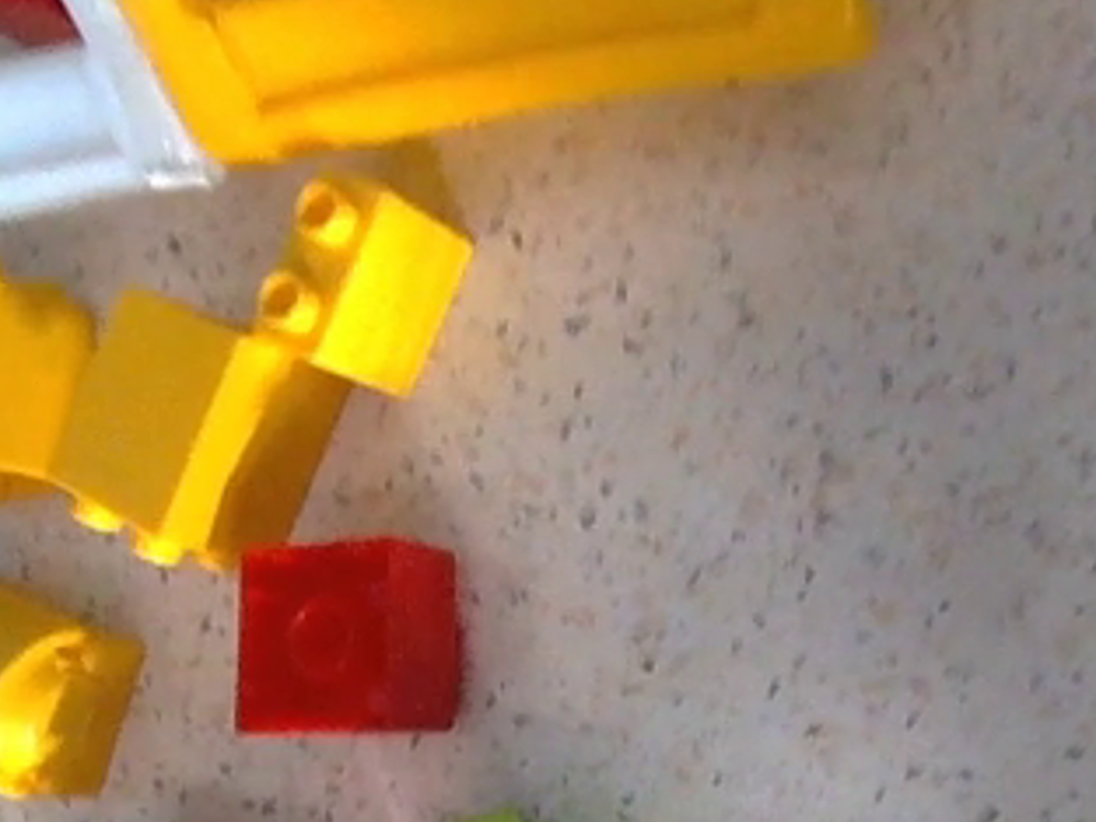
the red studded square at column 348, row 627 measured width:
3.7 centimeters
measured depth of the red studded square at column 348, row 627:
22.5 centimeters
